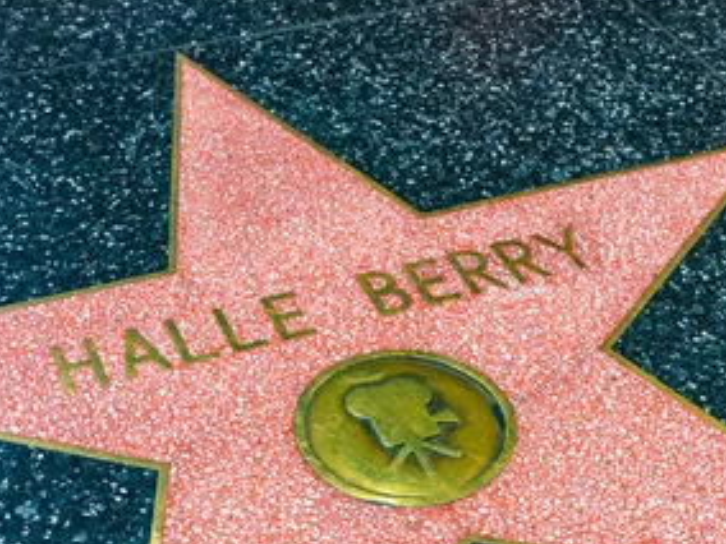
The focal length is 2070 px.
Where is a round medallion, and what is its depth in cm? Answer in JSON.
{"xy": [405, 427], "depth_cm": 134.2}
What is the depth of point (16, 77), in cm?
165.0
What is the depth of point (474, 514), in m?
1.30
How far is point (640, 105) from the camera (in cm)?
166.2
